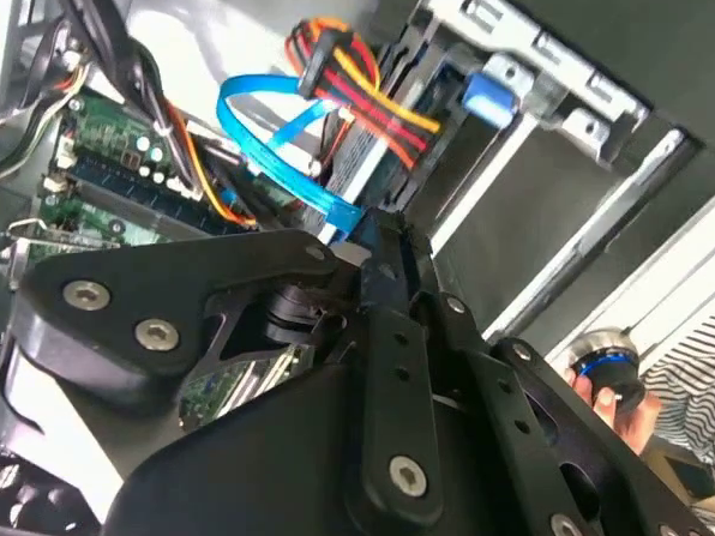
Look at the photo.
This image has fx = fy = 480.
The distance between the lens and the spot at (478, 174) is 176 mm.
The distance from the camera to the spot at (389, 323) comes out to 93 mm.
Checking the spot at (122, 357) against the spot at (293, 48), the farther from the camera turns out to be the spot at (293, 48).
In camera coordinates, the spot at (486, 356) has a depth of 100 mm.
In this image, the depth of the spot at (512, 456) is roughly 75 mm.
